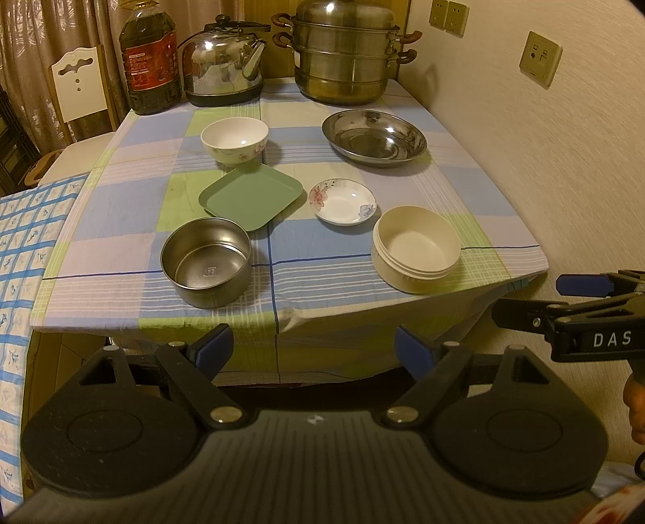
(1) Depth check: which is nearer the camera, the surface at (461, 376) or the cream bowl at (416, 253)? Tell me briefly.
Solution: Should be the surface at (461, 376).
(2) Determine whether the green square plate at (250, 198) or the stacked steamer pot at (346, 56) is closer to the camera. Answer in a sentence.
Solution: I'd say the green square plate.
(3) Compute the norm of the vector from the wall at (544, 161) to the oil bottle at (148, 60). Tell me briefly.
Solution: Looks like 90.5 centimeters.
(4) Which is at less depth: the wall at (544, 161) or the wide steel dish at (373, 136)? Answer in a sentence.
Solution: It's the wall.
(5) From the camera, how far is the small flowered saucer at (342, 201)? Tell me briefly.
Solution: 47.6 centimeters.
(6) Which of the table at (100, 306) or the oil bottle at (148, 60) is the shorter distance from the camera? Answer in a sentence.
Solution: It's the table.
